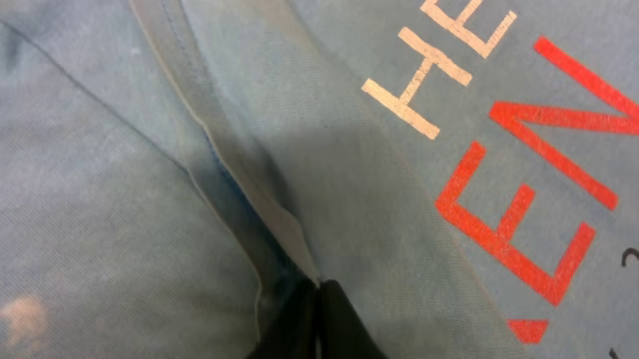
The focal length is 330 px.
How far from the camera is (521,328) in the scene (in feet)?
0.367

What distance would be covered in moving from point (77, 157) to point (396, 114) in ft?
0.362

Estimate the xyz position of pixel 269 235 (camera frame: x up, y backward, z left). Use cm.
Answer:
(-1.9, -10.7, 1.6)

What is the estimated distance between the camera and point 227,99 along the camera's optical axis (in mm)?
110

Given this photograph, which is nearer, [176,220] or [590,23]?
[176,220]

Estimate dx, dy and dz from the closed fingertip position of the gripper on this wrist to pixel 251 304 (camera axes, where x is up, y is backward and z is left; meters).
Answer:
(-0.006, -0.010, 0.021)

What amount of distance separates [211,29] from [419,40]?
0.077 metres

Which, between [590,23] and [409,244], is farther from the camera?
[590,23]

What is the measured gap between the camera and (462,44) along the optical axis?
12.4cm

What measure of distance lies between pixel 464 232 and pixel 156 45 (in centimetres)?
12.7

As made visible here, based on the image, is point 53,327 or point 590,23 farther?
point 590,23

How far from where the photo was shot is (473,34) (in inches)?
4.93

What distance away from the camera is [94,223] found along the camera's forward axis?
0.342 ft

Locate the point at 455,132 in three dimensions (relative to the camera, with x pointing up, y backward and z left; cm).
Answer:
(1.7, -12.0, -5.2)

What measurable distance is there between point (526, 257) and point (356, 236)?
64mm

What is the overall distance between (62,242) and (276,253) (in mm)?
68

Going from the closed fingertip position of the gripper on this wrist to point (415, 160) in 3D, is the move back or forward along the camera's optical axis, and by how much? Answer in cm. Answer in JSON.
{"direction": "forward", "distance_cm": 2.2}

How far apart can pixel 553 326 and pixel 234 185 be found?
122mm

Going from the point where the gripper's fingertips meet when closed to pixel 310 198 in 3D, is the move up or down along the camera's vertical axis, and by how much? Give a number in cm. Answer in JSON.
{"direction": "up", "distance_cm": 2.8}

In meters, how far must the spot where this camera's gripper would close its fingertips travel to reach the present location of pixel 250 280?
0.024

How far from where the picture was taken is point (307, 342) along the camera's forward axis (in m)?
0.063

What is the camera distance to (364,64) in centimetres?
12.1

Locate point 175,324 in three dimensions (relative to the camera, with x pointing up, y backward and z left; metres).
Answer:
(-0.047, -0.103, 0.045)

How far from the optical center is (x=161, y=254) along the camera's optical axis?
0.104 m

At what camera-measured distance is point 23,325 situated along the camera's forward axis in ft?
0.332
